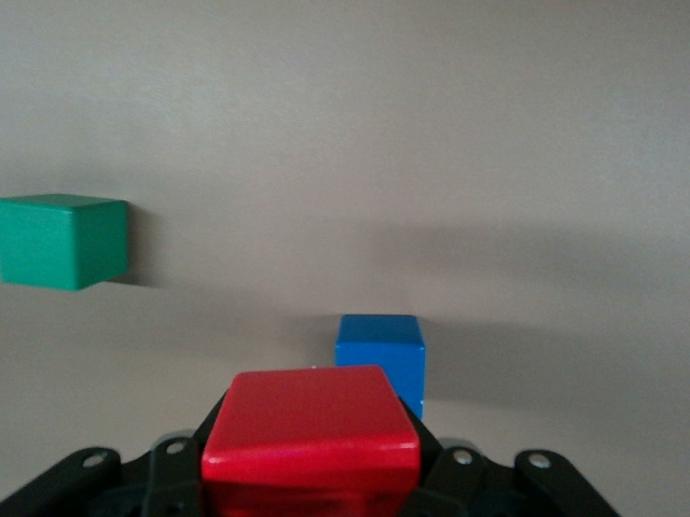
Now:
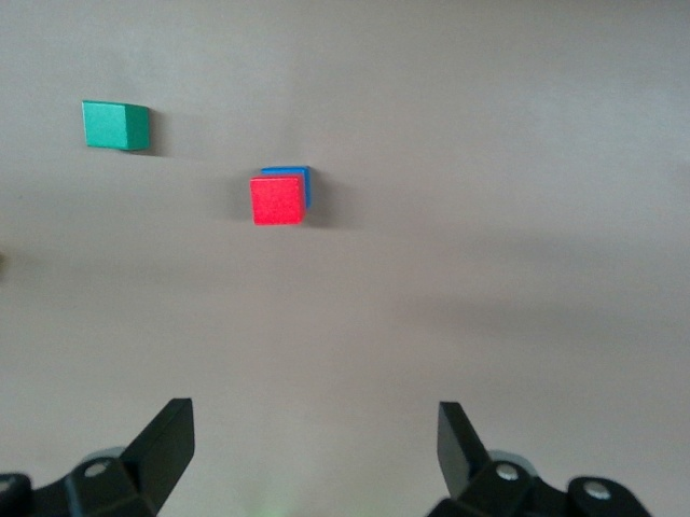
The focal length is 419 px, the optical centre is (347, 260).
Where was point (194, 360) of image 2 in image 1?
out of view
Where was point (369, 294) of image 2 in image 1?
out of view
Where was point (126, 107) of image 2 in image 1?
[75, 215]
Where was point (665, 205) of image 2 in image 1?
out of view
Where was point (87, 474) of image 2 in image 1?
on the gripper
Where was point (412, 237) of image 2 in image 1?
[596, 448]
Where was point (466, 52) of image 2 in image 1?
out of view
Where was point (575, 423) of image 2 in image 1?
out of view
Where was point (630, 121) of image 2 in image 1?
out of view
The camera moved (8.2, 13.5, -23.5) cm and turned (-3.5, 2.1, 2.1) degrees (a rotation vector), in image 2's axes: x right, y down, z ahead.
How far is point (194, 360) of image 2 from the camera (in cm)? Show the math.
In image 1: out of view, so can't triangulate
Estimated depth ≈ 59.2 cm
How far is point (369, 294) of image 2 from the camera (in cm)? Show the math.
In image 1: out of view, so can't triangulate
Estimated depth ≈ 55.6 cm
